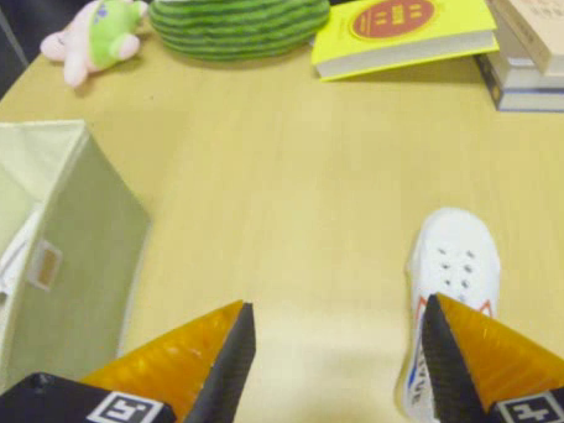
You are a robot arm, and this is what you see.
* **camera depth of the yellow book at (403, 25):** 48.8 cm.
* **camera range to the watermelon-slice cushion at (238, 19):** 49.9 cm.
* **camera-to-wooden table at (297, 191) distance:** 44.9 cm.
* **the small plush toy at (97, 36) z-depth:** 56.0 cm.
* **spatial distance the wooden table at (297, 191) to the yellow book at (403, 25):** 31.6 cm.
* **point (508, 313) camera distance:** 33.4 cm.
